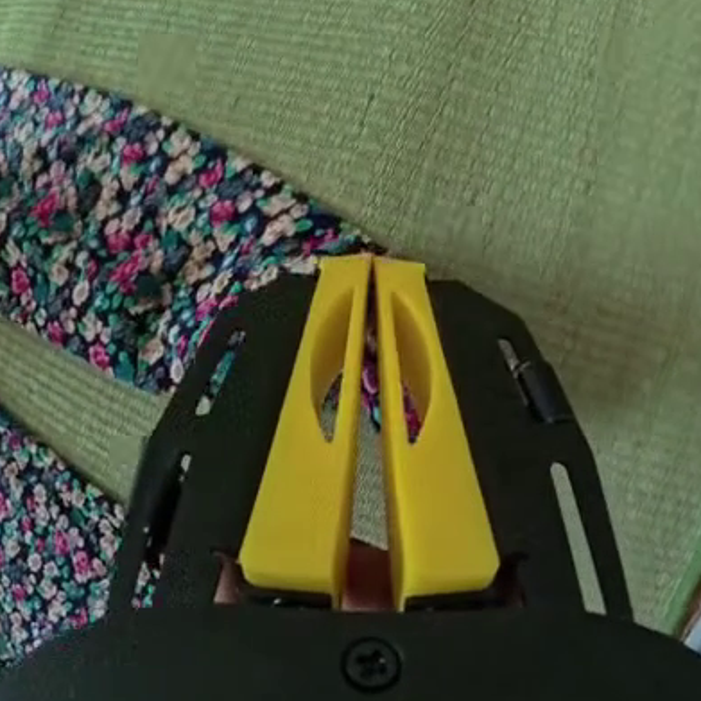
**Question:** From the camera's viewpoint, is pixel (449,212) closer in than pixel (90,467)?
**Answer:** yes

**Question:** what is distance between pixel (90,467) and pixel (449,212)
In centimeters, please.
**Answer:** 21.7

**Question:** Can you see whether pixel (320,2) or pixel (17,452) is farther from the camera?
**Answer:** pixel (17,452)

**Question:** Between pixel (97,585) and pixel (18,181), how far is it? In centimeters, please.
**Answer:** 22.6

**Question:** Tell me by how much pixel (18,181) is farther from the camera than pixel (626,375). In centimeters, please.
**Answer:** 5.1

